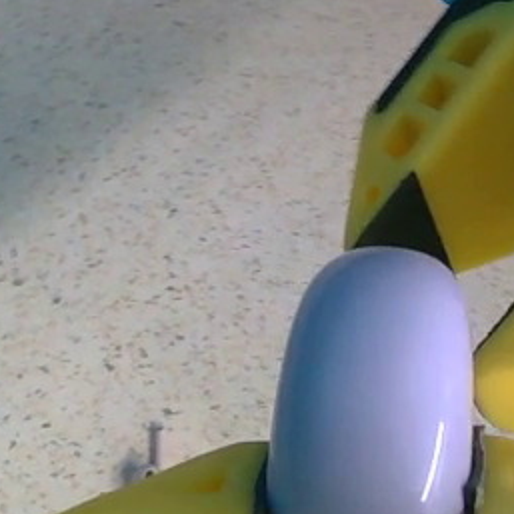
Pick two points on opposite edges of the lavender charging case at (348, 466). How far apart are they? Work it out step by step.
True size ≈ 1.9 cm
Endpoints: (269, 466), (471, 466)
Apparent size = 471 - 269 = 202 px
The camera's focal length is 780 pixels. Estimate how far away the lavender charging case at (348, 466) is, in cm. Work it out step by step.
Distance = focal length × true size / apparent size = 780 × 1.9 / 202 = 7.3 cm
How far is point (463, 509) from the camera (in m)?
0.072
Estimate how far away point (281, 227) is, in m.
0.409
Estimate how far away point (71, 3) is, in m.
0.432
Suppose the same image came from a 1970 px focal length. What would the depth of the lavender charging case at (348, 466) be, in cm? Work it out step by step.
Distance = focal length × true size / apparent size = 1970 × 1.9 / 202 = 18.5 cm
